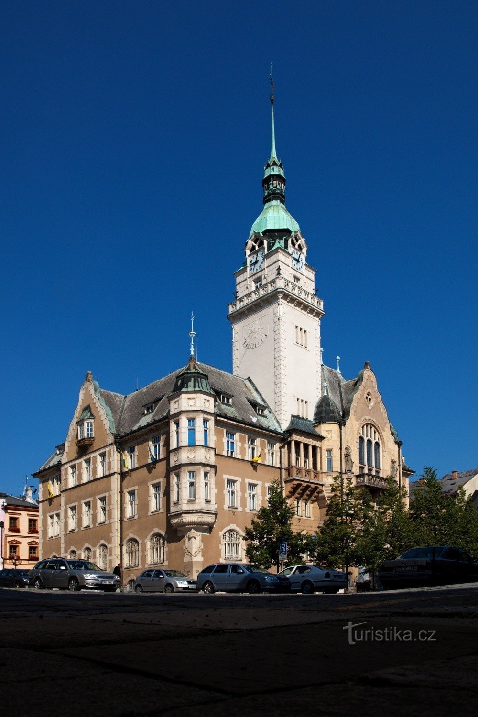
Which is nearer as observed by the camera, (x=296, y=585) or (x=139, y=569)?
(x=296, y=585)

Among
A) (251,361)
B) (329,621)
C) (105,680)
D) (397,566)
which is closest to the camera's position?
(105,680)

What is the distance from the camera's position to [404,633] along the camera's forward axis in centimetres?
729

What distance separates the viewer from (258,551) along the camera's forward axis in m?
42.9

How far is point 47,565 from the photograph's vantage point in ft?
111

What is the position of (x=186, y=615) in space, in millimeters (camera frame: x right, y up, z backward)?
(-764, -3725, -10570)

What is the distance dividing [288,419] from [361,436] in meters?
6.70

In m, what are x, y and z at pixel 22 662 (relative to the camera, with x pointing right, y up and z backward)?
(-1.64, -2.31, -5.54)

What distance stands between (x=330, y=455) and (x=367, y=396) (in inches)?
279

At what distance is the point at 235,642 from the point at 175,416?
37950 mm

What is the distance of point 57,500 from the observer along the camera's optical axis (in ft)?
192

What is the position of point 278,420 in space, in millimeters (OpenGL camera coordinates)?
(2814, -4417, -52125)

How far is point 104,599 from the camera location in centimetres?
1870

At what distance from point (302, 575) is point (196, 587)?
15.4 feet

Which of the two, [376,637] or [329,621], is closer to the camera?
[376,637]

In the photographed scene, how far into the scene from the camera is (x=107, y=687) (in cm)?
463

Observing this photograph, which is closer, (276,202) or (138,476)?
(138,476)

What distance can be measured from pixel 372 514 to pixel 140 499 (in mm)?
15561

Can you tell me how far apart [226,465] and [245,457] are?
2372mm

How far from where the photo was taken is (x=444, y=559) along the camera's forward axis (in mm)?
24797

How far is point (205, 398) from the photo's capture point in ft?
147

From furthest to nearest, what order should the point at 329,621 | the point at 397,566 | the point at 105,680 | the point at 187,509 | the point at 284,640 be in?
the point at 187,509
the point at 397,566
the point at 329,621
the point at 284,640
the point at 105,680

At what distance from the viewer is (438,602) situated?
13133 mm
